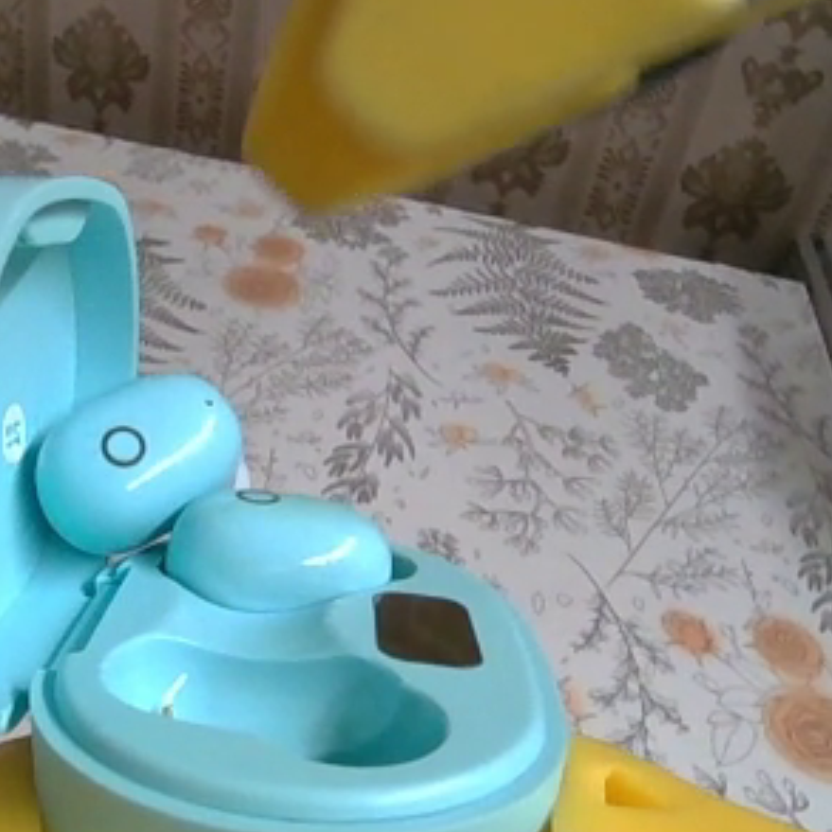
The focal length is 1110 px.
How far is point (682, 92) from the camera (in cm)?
67.0
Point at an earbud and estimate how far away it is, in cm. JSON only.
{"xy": [146, 447], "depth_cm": 10.3}
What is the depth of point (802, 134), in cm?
66.8
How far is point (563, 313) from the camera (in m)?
0.597
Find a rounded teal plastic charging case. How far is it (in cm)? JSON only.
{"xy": [299, 802], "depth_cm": 6.5}
